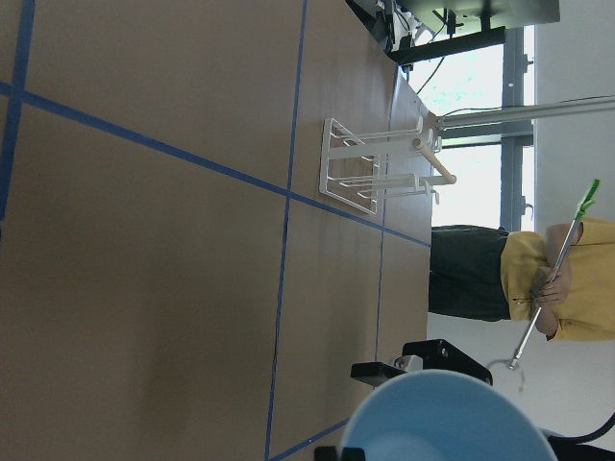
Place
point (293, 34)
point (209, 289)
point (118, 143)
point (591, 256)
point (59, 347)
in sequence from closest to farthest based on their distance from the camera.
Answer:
point (59, 347) < point (118, 143) < point (209, 289) < point (293, 34) < point (591, 256)

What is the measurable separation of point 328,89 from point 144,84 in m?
0.407

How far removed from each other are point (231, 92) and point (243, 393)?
1.292 feet

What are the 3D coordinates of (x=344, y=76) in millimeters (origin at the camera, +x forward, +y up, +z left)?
(847, 298, -69)

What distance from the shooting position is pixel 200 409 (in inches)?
20.78

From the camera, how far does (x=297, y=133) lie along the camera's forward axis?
705 millimetres

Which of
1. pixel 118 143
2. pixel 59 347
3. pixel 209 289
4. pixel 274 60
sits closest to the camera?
pixel 59 347

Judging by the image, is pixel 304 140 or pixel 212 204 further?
pixel 304 140

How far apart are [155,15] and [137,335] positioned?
1.082 feet

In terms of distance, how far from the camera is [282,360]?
678 millimetres

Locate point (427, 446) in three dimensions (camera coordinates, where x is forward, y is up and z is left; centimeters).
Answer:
(26.1, -12.5, -7.0)

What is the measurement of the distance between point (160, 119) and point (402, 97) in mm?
800

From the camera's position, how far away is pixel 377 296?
3.283 feet

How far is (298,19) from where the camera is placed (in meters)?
0.703

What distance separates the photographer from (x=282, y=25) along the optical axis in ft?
2.187

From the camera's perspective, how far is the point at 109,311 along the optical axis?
422 mm

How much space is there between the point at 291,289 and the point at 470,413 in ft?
1.518

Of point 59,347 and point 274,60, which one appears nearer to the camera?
point 59,347

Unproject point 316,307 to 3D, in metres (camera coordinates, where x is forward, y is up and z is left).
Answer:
(0.764, -0.128, -0.015)

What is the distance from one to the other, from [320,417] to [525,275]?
0.978 metres

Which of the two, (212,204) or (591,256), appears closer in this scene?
(212,204)

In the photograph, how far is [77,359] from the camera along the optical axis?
39.5 centimetres

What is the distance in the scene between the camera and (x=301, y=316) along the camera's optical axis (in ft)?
2.365
